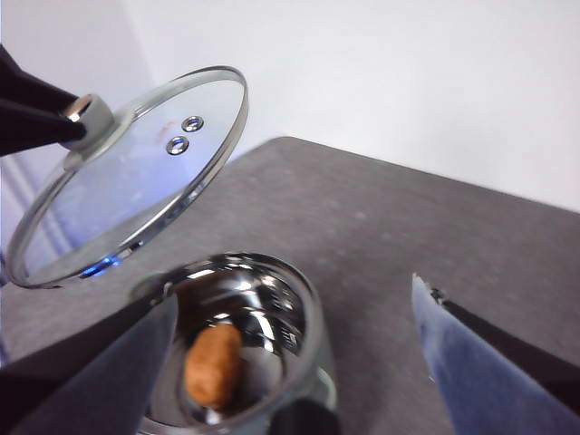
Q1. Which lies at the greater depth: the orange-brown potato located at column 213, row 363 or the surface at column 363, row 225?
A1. the surface at column 363, row 225

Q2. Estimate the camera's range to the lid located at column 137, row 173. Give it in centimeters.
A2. 28.1 centimetres

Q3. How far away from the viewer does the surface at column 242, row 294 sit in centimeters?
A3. 51.8 centimetres

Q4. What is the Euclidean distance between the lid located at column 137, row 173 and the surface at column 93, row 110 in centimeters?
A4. 7.0 centimetres

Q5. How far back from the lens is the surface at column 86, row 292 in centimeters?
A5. 71.6 centimetres

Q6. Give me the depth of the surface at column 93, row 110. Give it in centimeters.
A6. 30.7 centimetres

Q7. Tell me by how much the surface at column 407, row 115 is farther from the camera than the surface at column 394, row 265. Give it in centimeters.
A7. 18.7 centimetres

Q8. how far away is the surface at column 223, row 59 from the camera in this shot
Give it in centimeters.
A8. 115.7 centimetres

